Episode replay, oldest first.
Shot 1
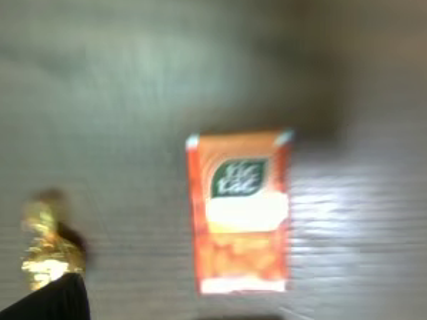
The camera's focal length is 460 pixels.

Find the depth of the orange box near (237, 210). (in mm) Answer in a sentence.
Seen from the camera, the orange box near (237, 210) lies at a depth of 164 millimetres.

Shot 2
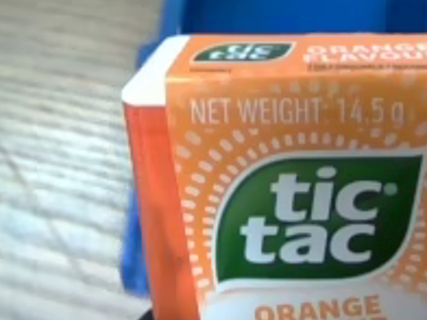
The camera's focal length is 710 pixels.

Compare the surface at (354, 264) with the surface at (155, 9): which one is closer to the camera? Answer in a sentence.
Checking the surface at (354, 264) against the surface at (155, 9), the one with less depth is the surface at (354, 264).

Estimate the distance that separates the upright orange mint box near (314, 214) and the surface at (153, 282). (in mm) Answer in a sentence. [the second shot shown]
Going straight from the upright orange mint box near (314, 214) to the surface at (153, 282) covers 19 millimetres.

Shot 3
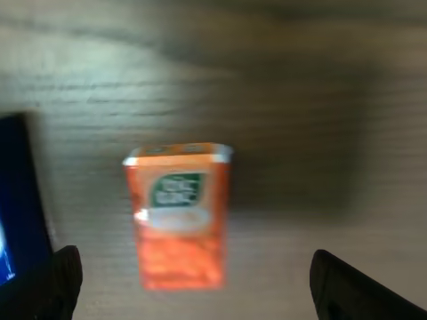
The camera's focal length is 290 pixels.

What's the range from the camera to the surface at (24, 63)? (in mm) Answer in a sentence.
The surface at (24, 63) has a depth from the camera of 110 millimetres.

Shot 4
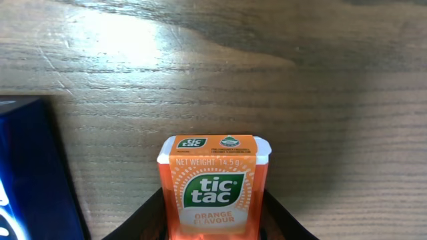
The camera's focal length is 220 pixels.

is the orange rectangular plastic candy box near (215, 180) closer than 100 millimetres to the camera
yep

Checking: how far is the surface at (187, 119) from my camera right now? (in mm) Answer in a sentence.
Along the camera's viewing axis, the surface at (187, 119) is 84 millimetres out.

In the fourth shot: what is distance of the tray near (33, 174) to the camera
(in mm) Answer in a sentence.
The distance between the lens and the tray near (33, 174) is 77 millimetres.

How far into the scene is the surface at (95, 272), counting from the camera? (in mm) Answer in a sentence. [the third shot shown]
The z-distance from the camera to the surface at (95, 272) is 142 millimetres.

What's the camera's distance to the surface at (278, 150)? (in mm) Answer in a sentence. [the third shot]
The distance from the camera to the surface at (278, 150) is 133 millimetres.

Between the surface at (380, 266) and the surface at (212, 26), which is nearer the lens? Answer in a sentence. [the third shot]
Looking at the surface at (212, 26) and the surface at (380, 266), the camera sits closer to the surface at (212, 26).

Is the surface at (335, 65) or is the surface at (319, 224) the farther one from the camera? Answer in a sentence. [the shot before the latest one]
Of the two, the surface at (335, 65) and the surface at (319, 224), the farther is the surface at (319, 224).

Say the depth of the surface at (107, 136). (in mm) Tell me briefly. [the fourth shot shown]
The scene depth at the surface at (107, 136) is 86 millimetres.

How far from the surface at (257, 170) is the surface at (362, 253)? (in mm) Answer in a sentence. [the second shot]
The actual distance between the surface at (362, 253) and the surface at (257, 170) is close to 14 millimetres.

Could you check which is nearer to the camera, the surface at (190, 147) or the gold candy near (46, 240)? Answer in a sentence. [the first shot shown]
Of the gold candy near (46, 240) and the surface at (190, 147), the one nearer the lens is the surface at (190, 147).

